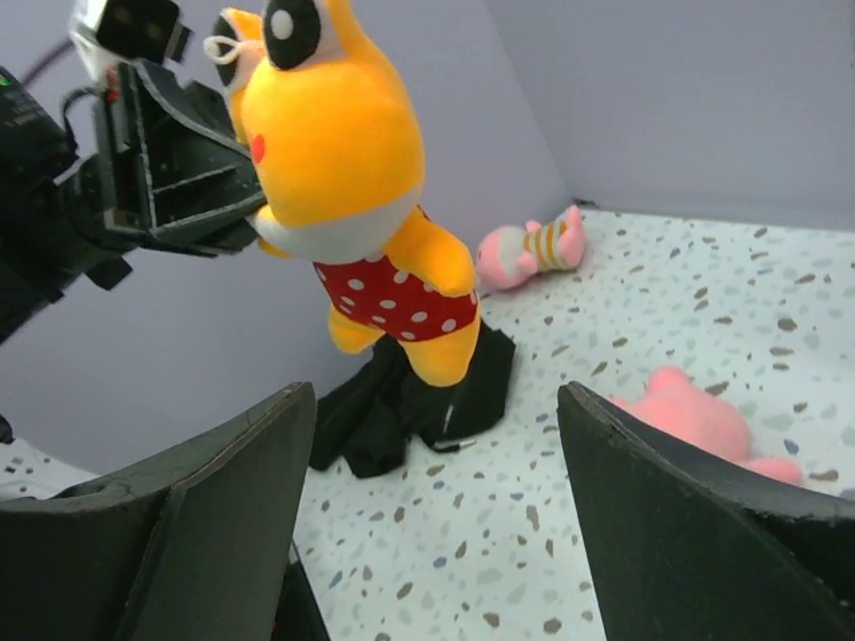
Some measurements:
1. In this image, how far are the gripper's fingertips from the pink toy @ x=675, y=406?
approx. 34.1cm
